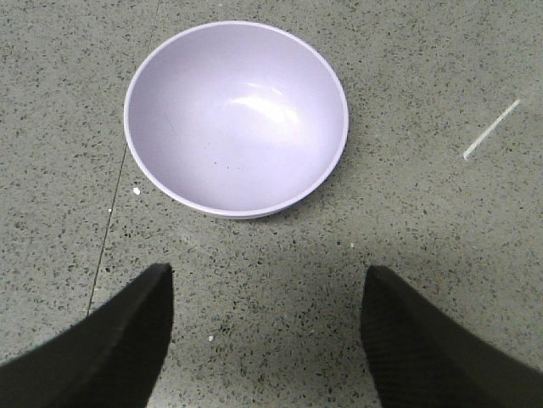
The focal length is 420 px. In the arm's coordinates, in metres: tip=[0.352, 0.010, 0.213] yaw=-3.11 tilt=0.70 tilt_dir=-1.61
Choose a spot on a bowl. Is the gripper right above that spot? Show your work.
Bowl: pixel (236, 112)
Spot straight below the gripper: (251, 316)
Offset right in the picture ≈ -0.016 m
Offset up in the picture ≈ 0.140 m
Picture right, in the arm's axes = (cos(yaw), sin(yaw)) = (cos(-3.11), sin(-3.11)) = (-1.000, -0.032)
Picture up, in the arm's axes = (-sin(yaw), cos(yaw)) = (0.032, -1.000)
Move = offset right * picture right + offset up * picture up = -0.016 * (-1.000, -0.032) + 0.140 * (0.032, -1.000) = (0.020, -0.139) m
Goal = tip + move = (0.352, 0.010) + (0.020, -0.139) = (0.372, -0.129) m
Length of the move = sqrt(0.020^2 + (-0.139)^2) = 0.140 m
Lined up (within 0.02 m)? 0.140 >= 0.02, so no
